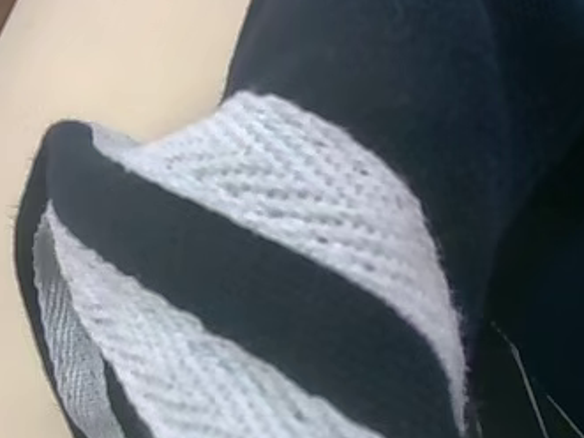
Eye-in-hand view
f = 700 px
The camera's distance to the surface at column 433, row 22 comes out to 6.4cm.
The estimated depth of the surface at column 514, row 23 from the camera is 7.1cm.
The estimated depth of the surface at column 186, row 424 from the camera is 5.5cm.
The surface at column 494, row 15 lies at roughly 6.9cm from the camera.
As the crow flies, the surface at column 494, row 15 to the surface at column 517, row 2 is 0.4cm.
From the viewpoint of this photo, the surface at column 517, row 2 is 7.1cm away.
